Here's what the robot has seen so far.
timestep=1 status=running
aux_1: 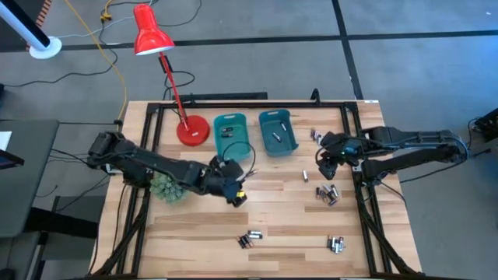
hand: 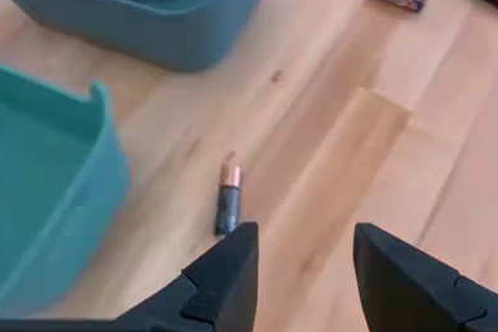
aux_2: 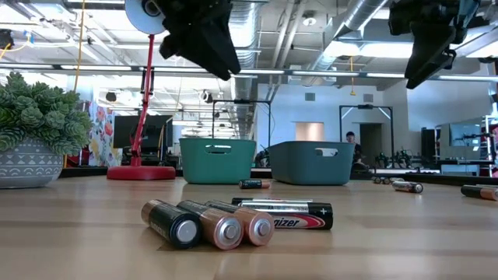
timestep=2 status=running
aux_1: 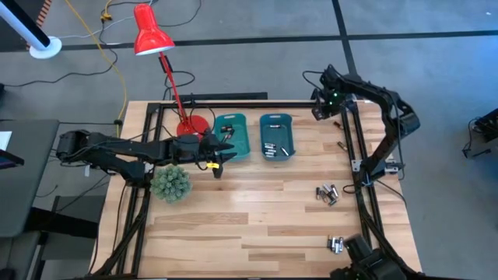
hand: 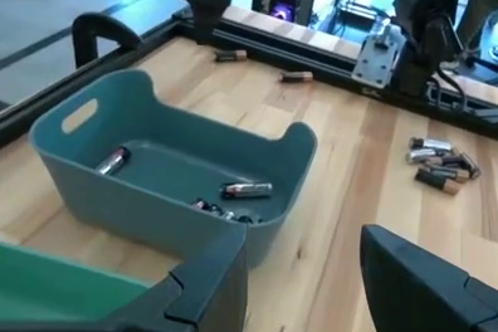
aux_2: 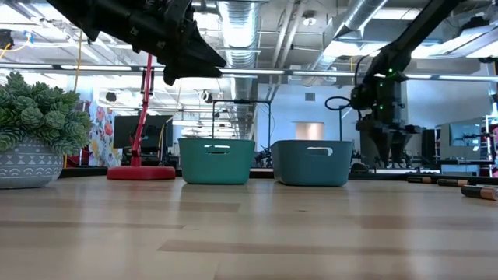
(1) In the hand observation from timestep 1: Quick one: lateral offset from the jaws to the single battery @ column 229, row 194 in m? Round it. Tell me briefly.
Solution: Best guess: 0.04 meters left.
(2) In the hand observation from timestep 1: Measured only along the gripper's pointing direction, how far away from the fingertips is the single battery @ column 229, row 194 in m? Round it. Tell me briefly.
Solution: Looks like 0.15 meters.
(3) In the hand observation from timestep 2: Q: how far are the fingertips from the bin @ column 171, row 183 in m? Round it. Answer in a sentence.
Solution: It's 0.30 meters.
